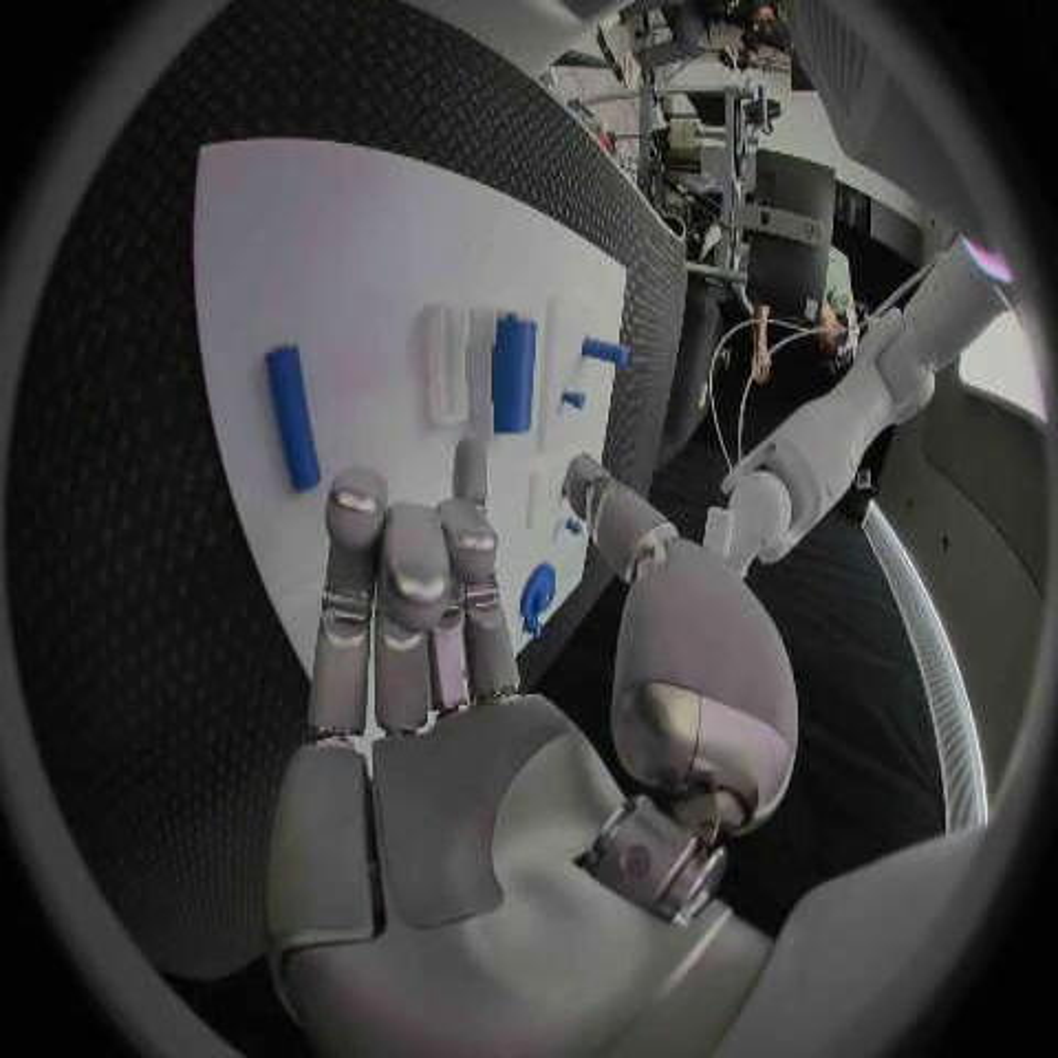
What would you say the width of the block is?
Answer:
0.026 m
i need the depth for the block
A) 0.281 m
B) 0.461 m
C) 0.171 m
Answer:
C)
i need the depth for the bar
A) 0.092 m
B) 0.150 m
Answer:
A)
